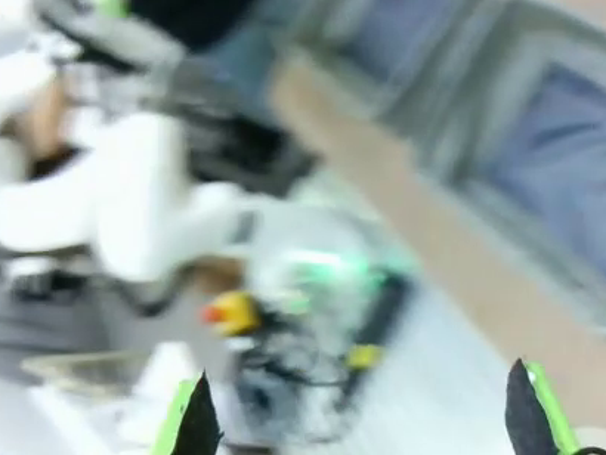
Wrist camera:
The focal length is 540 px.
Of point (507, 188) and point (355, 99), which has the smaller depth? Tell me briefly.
It looks like point (507, 188) is nearer.
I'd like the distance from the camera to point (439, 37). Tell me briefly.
Around 0.568 m.
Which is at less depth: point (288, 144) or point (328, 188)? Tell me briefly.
Going with point (328, 188).
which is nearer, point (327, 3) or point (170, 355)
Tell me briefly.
Point (327, 3) is the nearer one.
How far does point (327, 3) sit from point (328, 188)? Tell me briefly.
Somewhere around 0.344 m.
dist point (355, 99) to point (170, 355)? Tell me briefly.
About 0.686 m apart.
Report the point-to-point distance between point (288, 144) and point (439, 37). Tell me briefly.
Close to 1.715 m.
